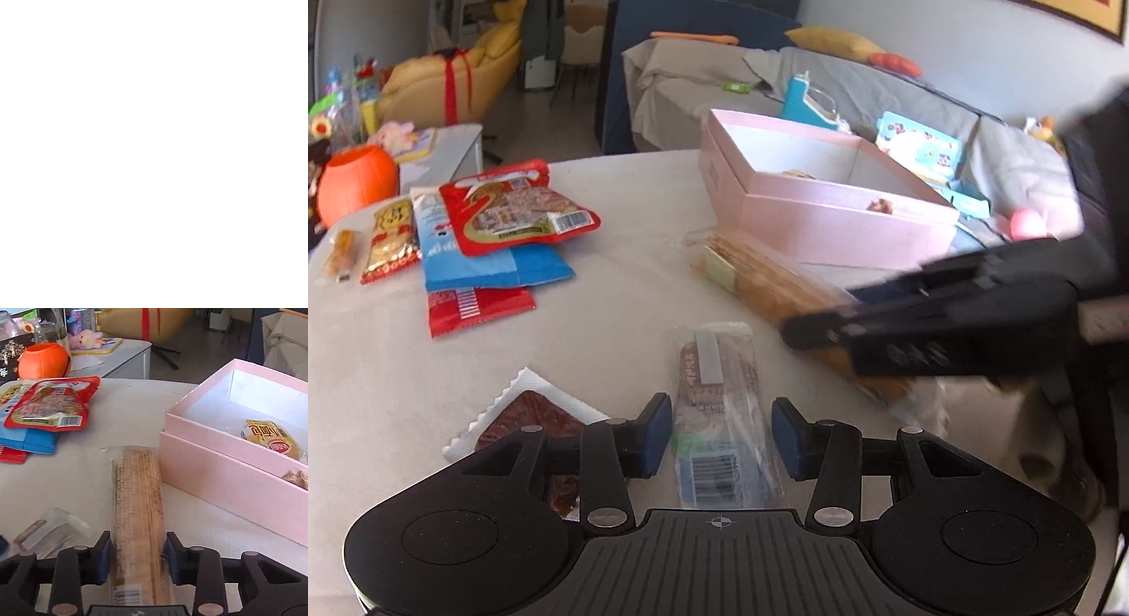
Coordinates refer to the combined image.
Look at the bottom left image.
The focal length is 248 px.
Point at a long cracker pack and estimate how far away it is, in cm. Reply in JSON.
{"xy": [137, 500], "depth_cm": 14.7}
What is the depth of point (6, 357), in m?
0.620
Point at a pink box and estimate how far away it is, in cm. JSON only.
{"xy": [260, 487], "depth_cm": 15.8}
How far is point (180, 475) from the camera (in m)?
0.199
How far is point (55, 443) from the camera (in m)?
0.256
